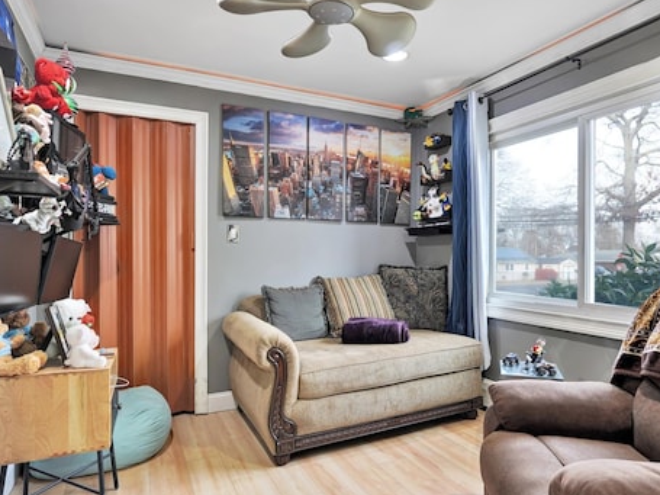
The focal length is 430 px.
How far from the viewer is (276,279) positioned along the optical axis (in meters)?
3.37

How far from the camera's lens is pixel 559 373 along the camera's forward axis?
2.28m

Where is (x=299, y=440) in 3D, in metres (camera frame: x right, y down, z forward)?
(-0.17, 1.08, 2.37)

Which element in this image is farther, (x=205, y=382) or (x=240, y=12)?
(x=205, y=382)

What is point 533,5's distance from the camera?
7.23 feet

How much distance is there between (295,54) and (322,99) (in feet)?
4.21

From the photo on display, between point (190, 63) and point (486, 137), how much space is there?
2.18 meters

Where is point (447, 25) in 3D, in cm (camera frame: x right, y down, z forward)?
(67, -126, 241)

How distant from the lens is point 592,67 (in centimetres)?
250

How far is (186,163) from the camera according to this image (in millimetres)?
3142

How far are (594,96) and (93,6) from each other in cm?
283

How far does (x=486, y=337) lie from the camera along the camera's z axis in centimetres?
308

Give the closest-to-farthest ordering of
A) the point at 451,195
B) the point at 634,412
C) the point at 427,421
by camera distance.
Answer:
1. the point at 634,412
2. the point at 427,421
3. the point at 451,195

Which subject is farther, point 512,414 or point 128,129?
point 128,129

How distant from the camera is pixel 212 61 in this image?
2.94 meters

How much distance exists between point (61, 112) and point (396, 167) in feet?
8.74

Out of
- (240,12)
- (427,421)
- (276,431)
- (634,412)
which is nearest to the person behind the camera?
(634,412)

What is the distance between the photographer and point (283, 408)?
7.64 ft

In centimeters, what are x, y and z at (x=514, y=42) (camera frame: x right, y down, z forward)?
(114, -126, 261)

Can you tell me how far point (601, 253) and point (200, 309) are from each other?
2.70 metres

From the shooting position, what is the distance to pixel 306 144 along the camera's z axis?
347 cm

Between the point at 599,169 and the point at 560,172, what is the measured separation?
269 millimetres

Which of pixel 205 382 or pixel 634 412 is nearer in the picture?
pixel 634 412
